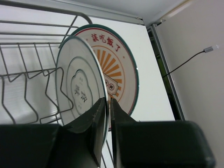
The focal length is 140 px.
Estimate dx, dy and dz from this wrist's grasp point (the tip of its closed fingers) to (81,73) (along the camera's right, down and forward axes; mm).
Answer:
(-38, -34, 45)

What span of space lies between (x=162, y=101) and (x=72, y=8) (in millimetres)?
483

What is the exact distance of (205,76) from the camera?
691mm

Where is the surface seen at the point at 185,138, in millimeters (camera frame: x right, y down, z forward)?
(17, 12, 31)

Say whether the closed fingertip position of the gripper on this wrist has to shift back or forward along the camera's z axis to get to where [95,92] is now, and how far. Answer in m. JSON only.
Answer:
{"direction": "forward", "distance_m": 0.024}

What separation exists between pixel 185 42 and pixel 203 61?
0.445ft

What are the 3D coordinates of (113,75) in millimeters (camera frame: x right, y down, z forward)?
(0, -14, 237)

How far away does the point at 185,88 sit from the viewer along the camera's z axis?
772 millimetres

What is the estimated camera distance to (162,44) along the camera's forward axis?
2.697 ft

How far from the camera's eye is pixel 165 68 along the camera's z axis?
2.703 feet

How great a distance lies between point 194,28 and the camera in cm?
68.8

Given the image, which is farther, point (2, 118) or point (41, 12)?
point (41, 12)

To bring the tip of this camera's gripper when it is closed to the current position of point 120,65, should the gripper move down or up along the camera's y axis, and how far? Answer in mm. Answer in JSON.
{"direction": "up", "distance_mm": 49}

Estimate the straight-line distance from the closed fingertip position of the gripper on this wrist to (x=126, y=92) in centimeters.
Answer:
7.4

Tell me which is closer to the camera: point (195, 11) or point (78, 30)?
point (78, 30)

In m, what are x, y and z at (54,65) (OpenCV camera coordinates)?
(-0.141, -0.045, 0.328)

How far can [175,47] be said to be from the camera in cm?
76.9

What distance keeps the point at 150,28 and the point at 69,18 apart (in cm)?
59.9

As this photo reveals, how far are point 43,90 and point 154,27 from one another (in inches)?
29.45

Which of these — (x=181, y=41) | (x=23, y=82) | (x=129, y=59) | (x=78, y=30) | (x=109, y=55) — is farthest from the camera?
(x=181, y=41)

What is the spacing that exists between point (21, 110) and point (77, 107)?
12.9cm

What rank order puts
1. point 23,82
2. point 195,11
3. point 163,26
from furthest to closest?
point 163,26 → point 195,11 → point 23,82

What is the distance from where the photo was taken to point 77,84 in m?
0.209

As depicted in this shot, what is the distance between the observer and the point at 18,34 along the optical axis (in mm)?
294

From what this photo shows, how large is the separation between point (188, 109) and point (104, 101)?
2.587 ft

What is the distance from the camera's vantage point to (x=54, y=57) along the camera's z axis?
33.1 cm

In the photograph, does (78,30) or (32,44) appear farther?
(32,44)
